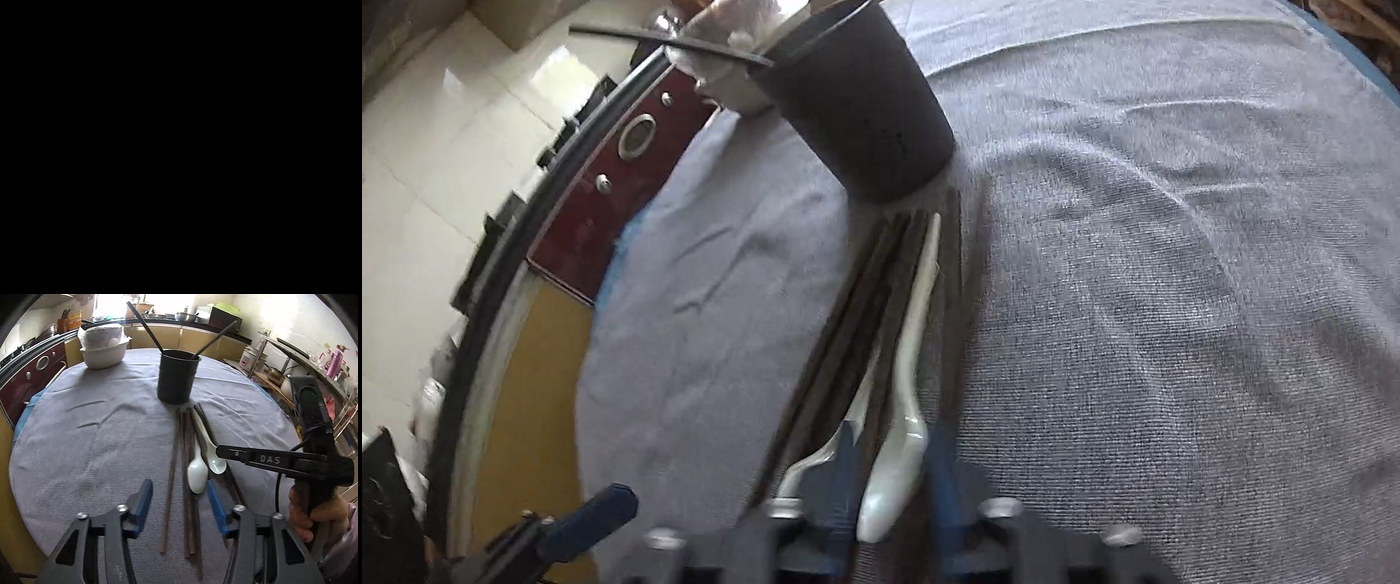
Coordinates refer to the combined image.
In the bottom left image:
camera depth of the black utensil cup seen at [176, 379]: 234 millimeters
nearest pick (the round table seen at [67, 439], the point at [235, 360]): the round table seen at [67, 439]
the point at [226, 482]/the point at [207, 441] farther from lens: the point at [207, 441]
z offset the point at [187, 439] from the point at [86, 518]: 163 millimeters
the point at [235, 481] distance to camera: 192 millimeters
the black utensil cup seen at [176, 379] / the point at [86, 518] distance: 248 millimeters
